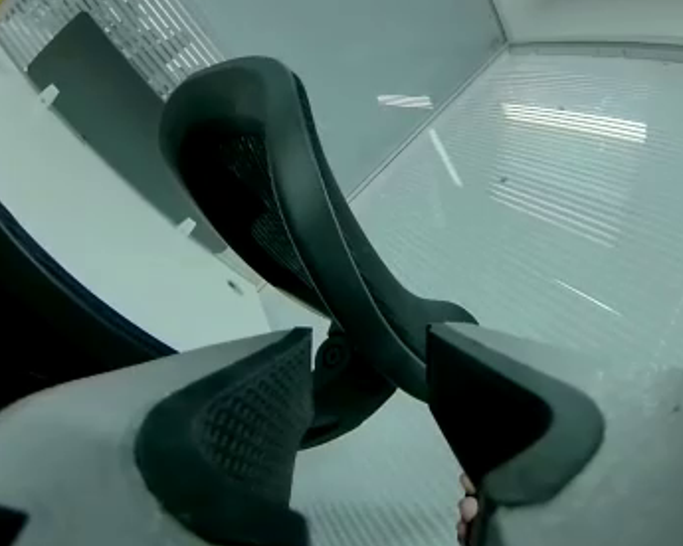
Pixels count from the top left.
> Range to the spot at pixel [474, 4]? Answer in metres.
0.911 m.
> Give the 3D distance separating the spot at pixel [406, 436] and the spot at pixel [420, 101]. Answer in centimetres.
That's roughly 116.1 cm.
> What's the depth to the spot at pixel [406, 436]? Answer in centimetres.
Roughly 60.7 cm.
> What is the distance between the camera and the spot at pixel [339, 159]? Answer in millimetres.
It's about 1058 mm away.
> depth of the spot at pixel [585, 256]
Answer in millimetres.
Close to 537 mm.
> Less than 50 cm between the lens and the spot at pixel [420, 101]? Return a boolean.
false
